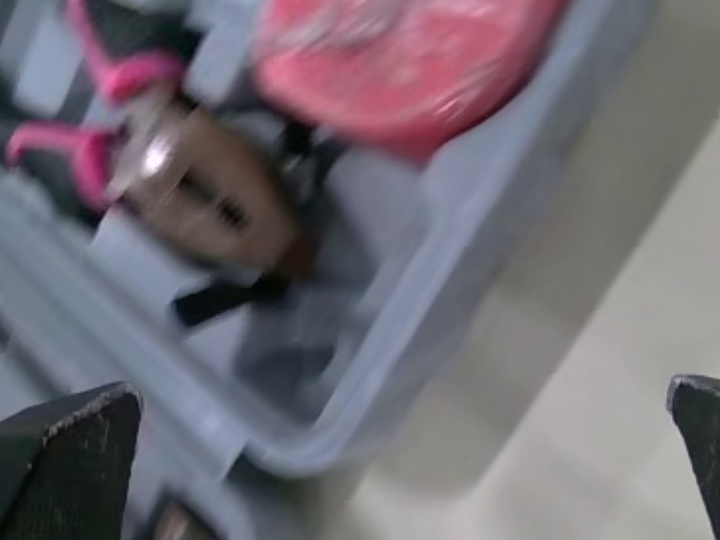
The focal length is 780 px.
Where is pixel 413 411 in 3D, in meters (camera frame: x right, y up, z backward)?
(0.010, -0.026, -0.141)

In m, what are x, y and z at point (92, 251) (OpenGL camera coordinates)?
(-0.064, 0.004, -0.186)

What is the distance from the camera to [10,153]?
20.8 cm

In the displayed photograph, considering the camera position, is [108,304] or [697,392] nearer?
[697,392]

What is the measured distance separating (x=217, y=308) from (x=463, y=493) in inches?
2.38

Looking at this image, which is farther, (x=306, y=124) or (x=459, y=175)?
(x=306, y=124)

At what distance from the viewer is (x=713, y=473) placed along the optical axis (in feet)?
0.300

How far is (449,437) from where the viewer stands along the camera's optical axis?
0.137m

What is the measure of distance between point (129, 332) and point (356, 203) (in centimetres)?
5.8

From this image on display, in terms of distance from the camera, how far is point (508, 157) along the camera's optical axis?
12.1 centimetres

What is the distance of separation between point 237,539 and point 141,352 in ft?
0.152

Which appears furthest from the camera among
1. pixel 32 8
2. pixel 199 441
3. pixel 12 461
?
pixel 32 8

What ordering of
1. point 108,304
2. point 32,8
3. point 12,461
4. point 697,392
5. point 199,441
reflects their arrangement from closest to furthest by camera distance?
point 12,461, point 697,392, point 199,441, point 108,304, point 32,8

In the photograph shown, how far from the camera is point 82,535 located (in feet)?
0.254

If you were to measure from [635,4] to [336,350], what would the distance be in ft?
0.241

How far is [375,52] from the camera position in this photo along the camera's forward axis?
0.140m

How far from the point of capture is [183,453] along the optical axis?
0.495 ft

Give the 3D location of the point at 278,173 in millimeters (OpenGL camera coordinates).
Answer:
(-16, 19, -159)

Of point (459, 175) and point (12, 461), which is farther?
point (459, 175)

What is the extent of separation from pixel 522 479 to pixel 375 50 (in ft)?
0.256

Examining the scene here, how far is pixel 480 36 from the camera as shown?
12.6 centimetres

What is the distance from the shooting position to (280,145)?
163 millimetres

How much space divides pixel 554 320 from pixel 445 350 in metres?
0.019
